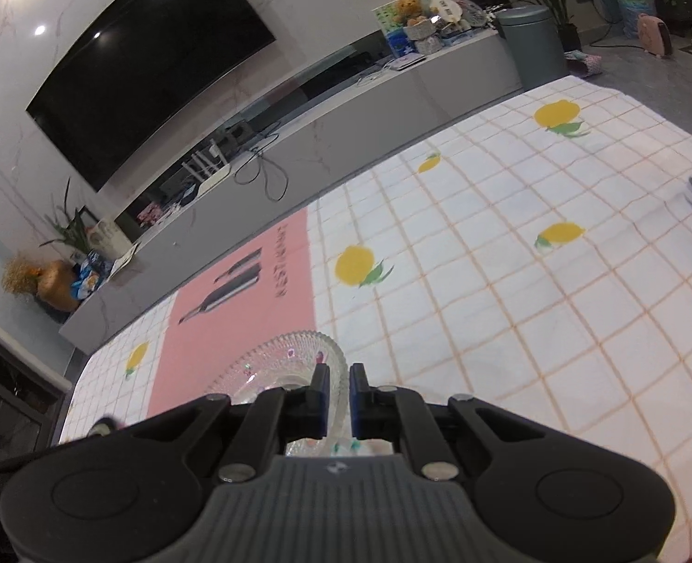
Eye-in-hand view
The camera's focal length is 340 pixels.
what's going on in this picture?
a black gripper is over a table with a checked lemon-print cloth and a clear ridged glass dish, with a big tv on the marble-look wall behind.

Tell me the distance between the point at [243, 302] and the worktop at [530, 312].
34.0 centimetres

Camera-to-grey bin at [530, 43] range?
96.2 centimetres

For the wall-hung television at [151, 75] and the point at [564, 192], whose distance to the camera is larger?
the wall-hung television at [151, 75]

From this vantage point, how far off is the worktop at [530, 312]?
23.1 centimetres

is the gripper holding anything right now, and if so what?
doesn't look like it's holding anything

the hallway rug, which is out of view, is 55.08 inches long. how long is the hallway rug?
the hallway rug is 55.08 inches long.

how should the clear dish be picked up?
gently, by the rim

